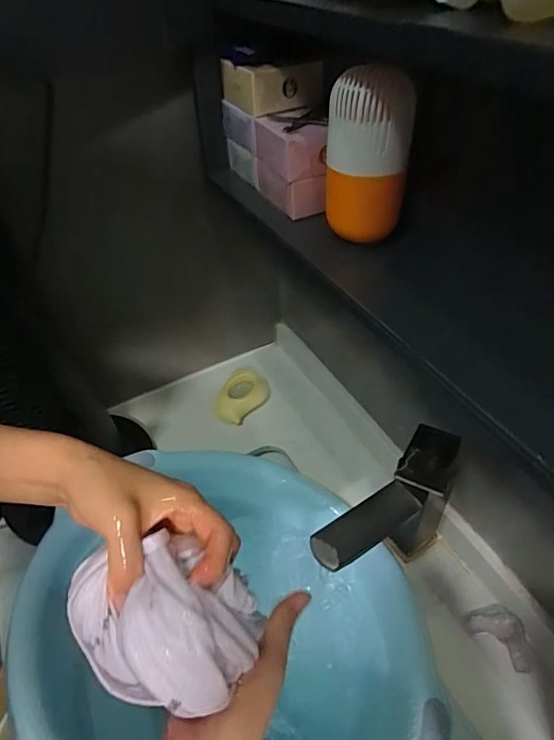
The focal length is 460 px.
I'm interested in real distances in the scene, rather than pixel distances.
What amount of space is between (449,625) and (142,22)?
64.4 cm

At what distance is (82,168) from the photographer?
47.5 cm

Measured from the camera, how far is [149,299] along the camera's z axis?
0.691 m

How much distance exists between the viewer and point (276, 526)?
0.593 m

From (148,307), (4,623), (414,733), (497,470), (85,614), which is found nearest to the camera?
(85,614)

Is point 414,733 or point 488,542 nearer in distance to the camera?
point 414,733

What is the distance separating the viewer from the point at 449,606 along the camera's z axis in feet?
1.644

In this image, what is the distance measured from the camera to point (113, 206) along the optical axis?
0.560m

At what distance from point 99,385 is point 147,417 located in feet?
0.313

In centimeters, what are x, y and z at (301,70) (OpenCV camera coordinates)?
(2.3, -27.9, 43.2)

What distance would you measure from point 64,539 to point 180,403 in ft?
1.163

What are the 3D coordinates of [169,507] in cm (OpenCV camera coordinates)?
(-6.8, 8.6, 29.1)

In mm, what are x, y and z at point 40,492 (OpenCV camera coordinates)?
(-157, 81, 308)

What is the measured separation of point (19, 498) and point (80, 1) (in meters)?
0.361

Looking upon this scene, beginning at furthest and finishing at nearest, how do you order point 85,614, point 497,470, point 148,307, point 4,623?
point 148,307, point 4,623, point 497,470, point 85,614

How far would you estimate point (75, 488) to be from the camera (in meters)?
0.291

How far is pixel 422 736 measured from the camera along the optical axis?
0.380m

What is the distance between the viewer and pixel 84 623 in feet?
0.894

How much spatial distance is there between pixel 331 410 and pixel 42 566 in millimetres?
439

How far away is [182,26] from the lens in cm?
41.2

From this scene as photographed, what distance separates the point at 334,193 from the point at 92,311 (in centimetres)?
38.1

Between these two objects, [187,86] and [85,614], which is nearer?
[85,614]

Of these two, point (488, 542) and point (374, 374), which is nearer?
point (488, 542)
